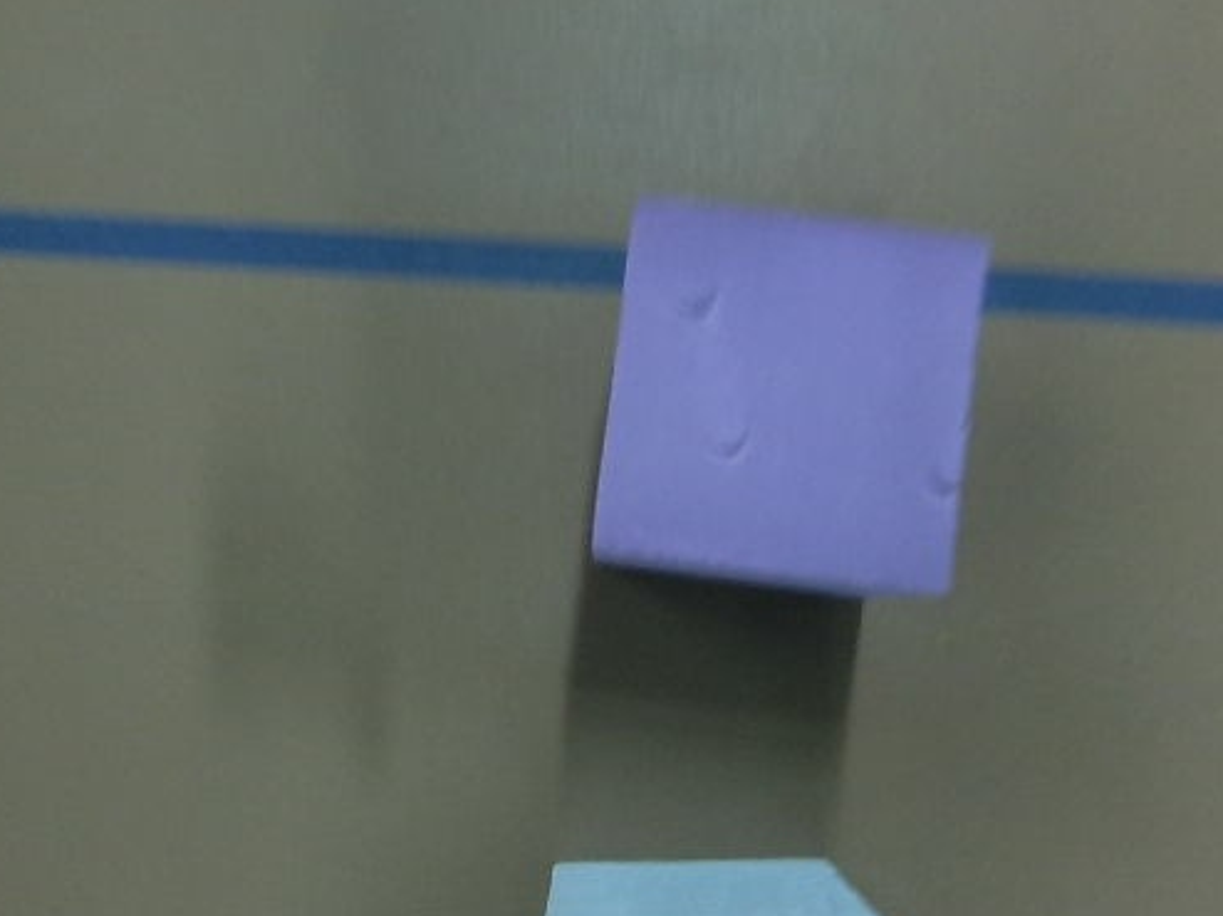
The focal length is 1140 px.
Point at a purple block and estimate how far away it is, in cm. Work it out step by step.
Location: (788, 397)
Endpoints: (767, 583), (813, 219)
Size in pixels = sqrt((813 - 767)^2 + (583 - 219)^2) = 367 px
Actual size ≈ 6.8 cm
Depth = focal length * actual size / size in pixels = 1140 * 6.8 / 367 = 21.1 cm
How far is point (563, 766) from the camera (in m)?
0.266
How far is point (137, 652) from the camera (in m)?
0.271
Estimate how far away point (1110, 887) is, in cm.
26.1
